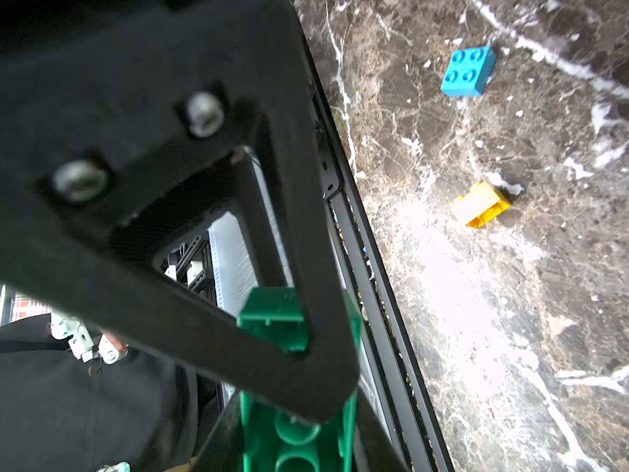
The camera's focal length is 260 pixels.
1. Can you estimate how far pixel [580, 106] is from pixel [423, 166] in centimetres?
Just about 12 centimetres.
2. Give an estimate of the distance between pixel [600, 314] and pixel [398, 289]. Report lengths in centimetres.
About 15 centimetres, straight-line.
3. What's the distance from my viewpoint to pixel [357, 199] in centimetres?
37 centimetres from the camera.
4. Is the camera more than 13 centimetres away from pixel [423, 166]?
Yes
